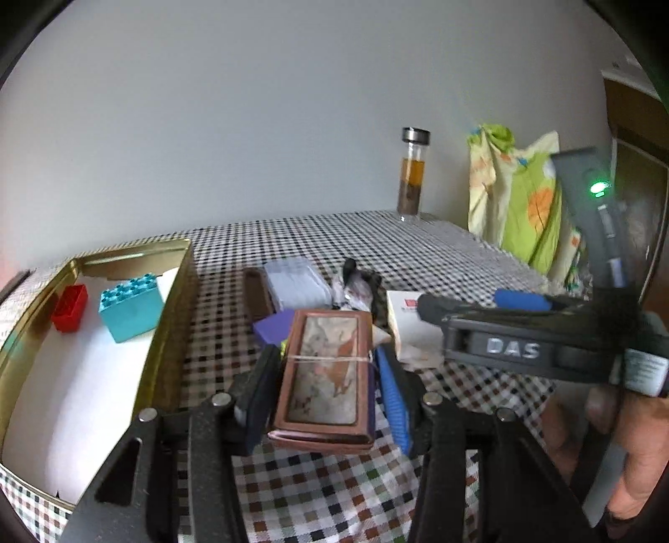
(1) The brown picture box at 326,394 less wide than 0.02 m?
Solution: no
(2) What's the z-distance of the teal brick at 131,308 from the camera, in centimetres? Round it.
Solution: approximately 17 cm
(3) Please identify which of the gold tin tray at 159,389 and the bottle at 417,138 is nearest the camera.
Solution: the gold tin tray
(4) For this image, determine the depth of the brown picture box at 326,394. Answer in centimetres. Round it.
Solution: approximately 10 cm
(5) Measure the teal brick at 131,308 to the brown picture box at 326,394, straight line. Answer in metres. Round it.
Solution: approximately 0.19 m
